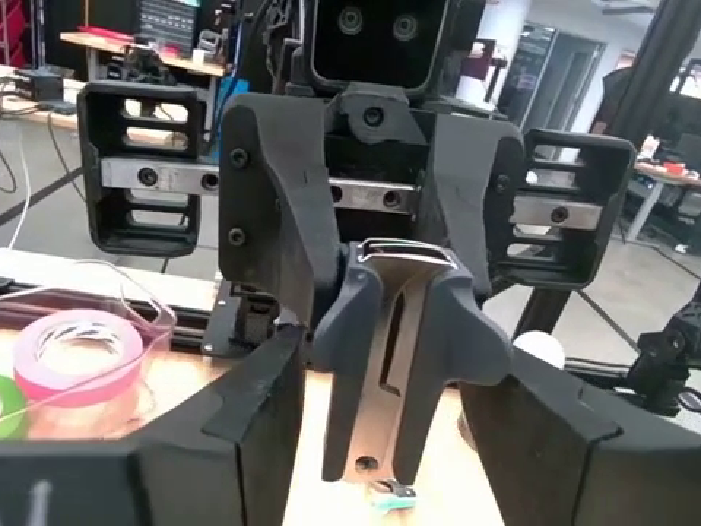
Looking at this photo, is the like strip at (393, 500) or the point at (691, 193) farther from where the picture was taken?
The point at (691, 193), I'd say.
Check: the point at (654, 301) nearer than 180 cm to camera? (yes/no)
no
how far behind the point at (384, 360), depth-wise, is the point at (628, 354)? I need it in centimeters.
Looks like 263 cm.
Please compute the straight-line distance between the point at (367, 157) and the like strip at (393, 500). I need it in centimeters.
It's about 41 cm.
How far does the camera sit from the point at (690, 145)? I need it in centimeters.
Its depth is about 466 cm.
In three-dimensional space, how far apart are the point at (628, 354) and the point at (46, 193)? I need it in centimeters.
They're about 354 cm apart.
Find the depth of the point at (46, 193). I need it in centimeters.
Roughly 277 cm from the viewpoint.
Using depth, how far is the point at (691, 193) from the point at (384, 360)? I need it in centimeters.
Somewhere around 609 cm.
